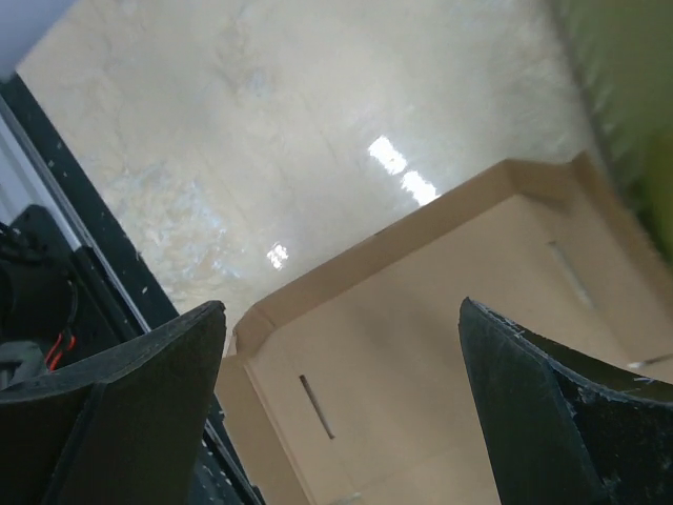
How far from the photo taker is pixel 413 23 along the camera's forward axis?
322 millimetres

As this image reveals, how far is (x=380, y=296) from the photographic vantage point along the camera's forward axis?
30.3 centimetres

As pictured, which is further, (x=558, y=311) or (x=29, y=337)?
(x=29, y=337)

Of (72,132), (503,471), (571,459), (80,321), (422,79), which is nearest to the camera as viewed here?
(571,459)

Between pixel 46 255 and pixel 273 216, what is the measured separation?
0.226 metres

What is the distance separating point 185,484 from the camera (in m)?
0.111

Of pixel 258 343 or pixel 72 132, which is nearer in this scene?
pixel 258 343

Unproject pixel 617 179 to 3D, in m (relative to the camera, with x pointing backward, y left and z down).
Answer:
(-0.271, -0.181, -0.053)

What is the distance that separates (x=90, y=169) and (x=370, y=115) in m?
0.273

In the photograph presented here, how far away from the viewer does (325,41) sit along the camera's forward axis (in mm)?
341

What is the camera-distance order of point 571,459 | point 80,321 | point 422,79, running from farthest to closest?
1. point 80,321
2. point 422,79
3. point 571,459

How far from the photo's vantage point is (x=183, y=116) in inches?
14.57

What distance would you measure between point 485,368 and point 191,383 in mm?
84

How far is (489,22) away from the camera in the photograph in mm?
306

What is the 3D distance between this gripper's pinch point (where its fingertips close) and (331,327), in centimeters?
16.3

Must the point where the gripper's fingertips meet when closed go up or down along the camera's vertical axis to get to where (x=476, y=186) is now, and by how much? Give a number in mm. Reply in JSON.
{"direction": "up", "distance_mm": 69}

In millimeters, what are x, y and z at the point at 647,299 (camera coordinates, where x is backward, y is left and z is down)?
(-257, -191, 25)

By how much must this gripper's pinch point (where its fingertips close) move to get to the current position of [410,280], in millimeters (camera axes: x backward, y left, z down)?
(-149, -49, -2)

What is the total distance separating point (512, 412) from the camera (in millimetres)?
101

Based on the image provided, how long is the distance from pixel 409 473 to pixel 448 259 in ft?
0.493

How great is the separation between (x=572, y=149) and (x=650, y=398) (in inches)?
10.36

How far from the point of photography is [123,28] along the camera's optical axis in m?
0.403

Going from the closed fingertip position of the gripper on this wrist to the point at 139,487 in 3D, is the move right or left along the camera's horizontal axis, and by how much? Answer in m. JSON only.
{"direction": "left", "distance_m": 0.042}

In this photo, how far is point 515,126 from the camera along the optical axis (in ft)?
0.957

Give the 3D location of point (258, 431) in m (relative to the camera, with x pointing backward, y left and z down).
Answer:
(-0.298, 0.063, 0.125)

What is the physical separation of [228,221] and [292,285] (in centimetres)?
8.1

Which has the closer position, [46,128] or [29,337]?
[29,337]
